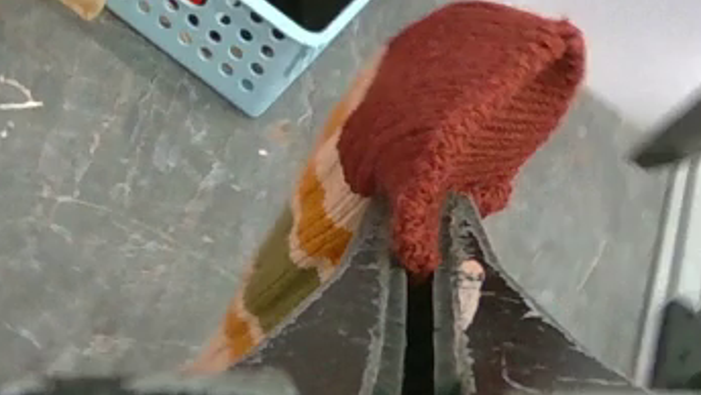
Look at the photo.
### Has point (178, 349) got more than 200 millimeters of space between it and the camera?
yes

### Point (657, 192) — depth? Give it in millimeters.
686

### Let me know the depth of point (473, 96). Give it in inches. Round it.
5

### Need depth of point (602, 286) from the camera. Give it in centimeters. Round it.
59

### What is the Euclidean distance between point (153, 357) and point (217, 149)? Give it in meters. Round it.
0.13

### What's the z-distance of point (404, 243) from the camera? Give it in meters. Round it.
0.12

